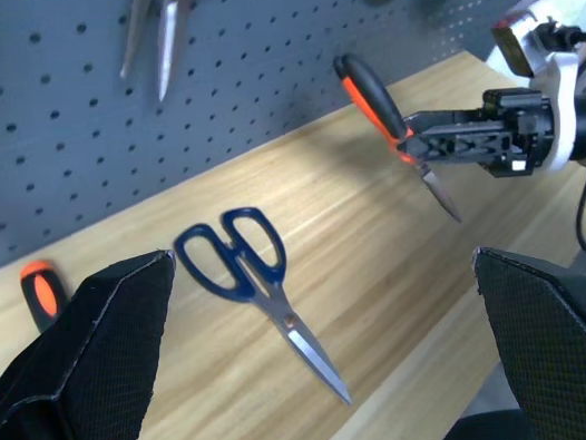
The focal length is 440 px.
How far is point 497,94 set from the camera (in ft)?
1.061

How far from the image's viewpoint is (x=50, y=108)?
0.254 meters

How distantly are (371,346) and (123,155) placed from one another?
0.763 ft

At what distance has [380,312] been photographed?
0.346m

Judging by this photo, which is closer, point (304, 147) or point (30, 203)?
point (30, 203)

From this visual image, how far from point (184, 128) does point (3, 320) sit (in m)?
0.187

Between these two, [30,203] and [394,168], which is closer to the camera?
[30,203]

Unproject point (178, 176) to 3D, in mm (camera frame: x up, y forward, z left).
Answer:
(38, 381, 100)

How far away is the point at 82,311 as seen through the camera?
0.232 feet

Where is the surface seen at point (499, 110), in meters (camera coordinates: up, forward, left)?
(0.079, 0.317, -0.149)

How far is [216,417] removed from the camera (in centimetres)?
27.4

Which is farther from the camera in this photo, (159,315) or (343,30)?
(343,30)

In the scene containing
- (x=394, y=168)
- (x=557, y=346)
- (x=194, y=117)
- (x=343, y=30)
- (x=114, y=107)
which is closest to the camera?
(x=557, y=346)

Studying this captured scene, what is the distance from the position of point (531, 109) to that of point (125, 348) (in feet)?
1.060

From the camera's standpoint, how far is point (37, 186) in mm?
285

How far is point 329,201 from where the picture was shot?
0.409m

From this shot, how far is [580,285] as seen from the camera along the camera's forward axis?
0.076 m

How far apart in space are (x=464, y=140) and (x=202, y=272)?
0.713 feet

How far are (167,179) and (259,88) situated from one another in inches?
4.38

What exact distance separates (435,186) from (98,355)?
15.13 inches

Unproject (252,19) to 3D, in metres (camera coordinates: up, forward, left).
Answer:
(0.145, 0.316, 0.030)

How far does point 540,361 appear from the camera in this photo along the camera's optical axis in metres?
0.078

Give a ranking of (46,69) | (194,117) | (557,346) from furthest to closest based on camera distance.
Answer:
(194,117), (46,69), (557,346)
